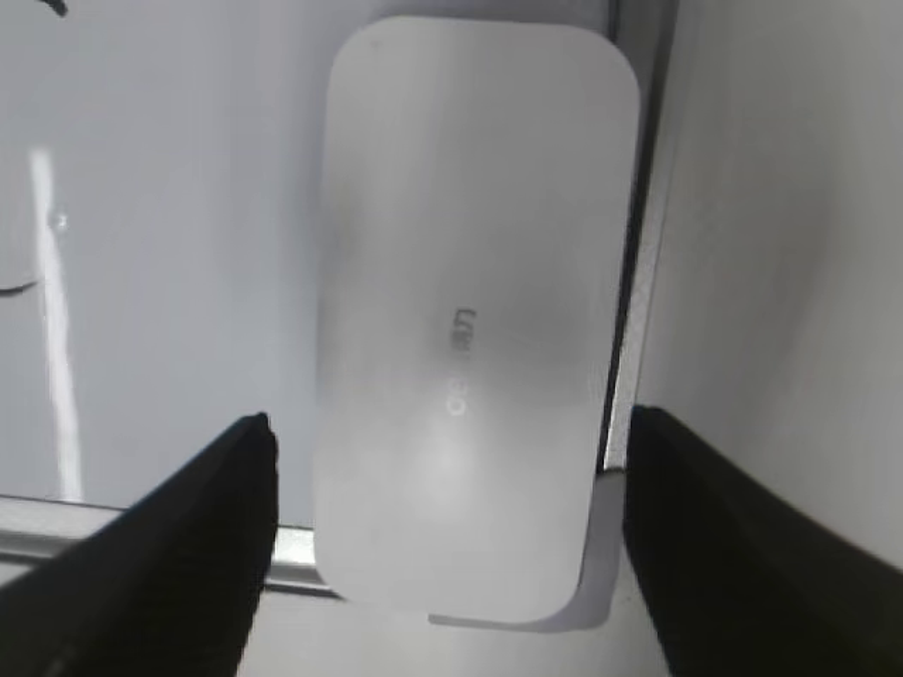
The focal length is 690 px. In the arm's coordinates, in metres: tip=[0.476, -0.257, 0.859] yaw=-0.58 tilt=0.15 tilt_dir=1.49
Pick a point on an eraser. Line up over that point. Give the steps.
Eraser: pixel (473, 312)
Where the gripper would land: (455, 387)
Gap right in the image ≈ 0.003 m
Gap up in the image ≈ 0.017 m
Image right, in the arm's axes = (cos(yaw), sin(yaw)) = (cos(-0.58), sin(-0.58)) = (0.836, -0.548)
Image up, in the arm's axes = (-sin(yaw), cos(yaw)) = (0.548, 0.836)
Move = gap right × image right + gap up × image up = 0.003 × (0.836, -0.548) + 0.017 × (0.548, 0.836) = (0.012, 0.013) m
Target = tip + move = (0.476, -0.257) + (0.012, 0.013) = (0.488, -0.244) m
Length of the move = √(0.012² + 0.013²) = 0.018 m
Lined up to begin with (within 0.02 m)? 0.018 < 0.02, so yes
